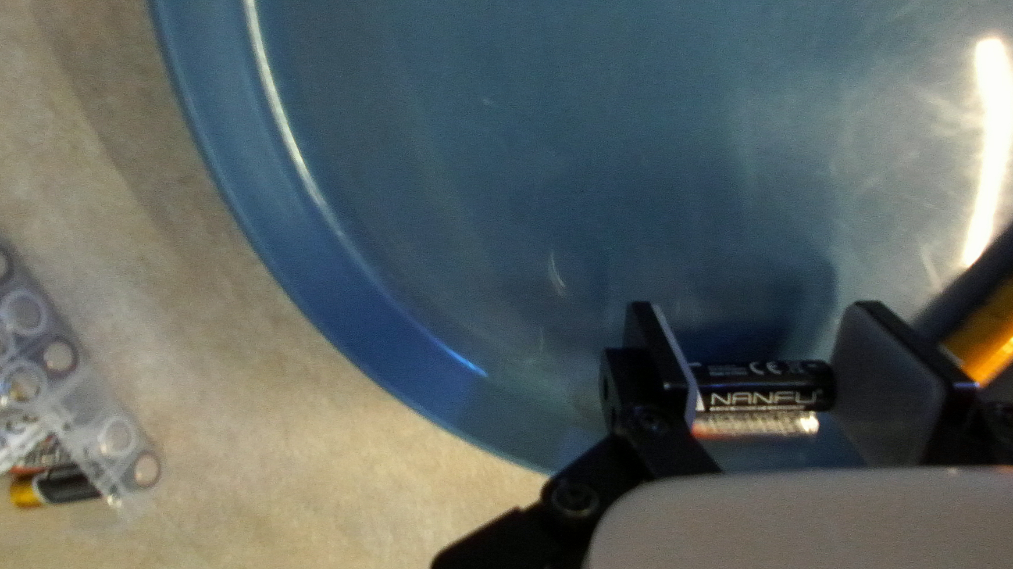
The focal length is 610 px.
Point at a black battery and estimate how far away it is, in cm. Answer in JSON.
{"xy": [756, 386], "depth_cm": 15.5}
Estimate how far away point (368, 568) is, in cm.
23.9
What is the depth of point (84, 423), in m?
0.186
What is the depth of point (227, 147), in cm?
13.4
